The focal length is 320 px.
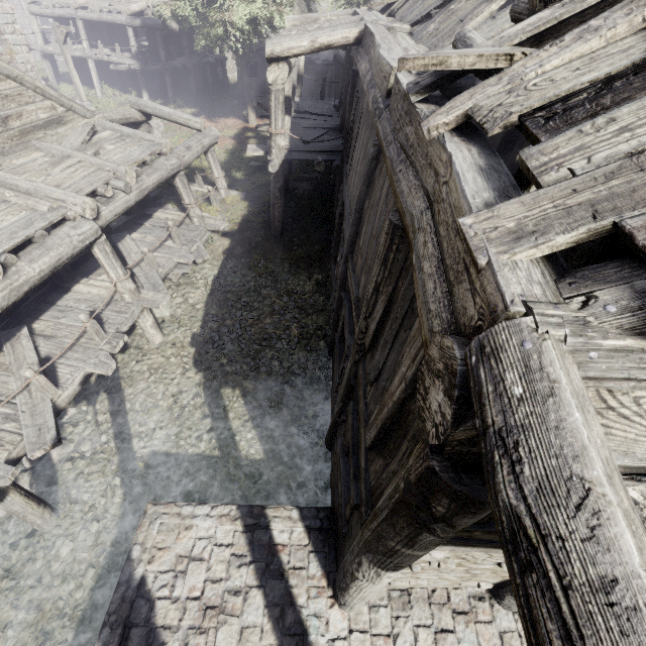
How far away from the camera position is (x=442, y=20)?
6.50 metres

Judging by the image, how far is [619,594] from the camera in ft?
2.96

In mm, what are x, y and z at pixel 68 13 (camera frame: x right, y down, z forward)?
(-17902, -21730, 22688)

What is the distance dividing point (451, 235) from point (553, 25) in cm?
224

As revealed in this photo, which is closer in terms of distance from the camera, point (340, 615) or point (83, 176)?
point (340, 615)

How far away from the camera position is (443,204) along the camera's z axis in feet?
7.60

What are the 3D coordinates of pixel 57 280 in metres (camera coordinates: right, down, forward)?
(-6.99, -1.13, 8.49)

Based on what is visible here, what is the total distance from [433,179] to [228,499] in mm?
7480

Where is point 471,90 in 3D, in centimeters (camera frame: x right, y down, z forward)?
(122, -190, 264)

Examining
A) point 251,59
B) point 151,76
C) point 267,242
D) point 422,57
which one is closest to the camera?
point 422,57

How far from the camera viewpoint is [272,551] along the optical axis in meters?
5.60

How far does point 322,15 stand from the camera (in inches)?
417

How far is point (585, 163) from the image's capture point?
167cm

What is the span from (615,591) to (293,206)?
1309cm

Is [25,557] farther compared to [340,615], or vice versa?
[25,557]

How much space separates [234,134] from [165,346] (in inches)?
610

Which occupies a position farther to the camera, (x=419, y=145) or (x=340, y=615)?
(x=340, y=615)

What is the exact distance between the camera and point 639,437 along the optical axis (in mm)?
1269

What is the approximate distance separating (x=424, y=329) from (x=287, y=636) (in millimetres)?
5518

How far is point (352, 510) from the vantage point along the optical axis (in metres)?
4.17

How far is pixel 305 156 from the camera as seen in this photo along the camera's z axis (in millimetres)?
9859

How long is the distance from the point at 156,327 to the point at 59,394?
3155 mm

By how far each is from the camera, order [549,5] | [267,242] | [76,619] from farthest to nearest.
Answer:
[267,242]
[76,619]
[549,5]
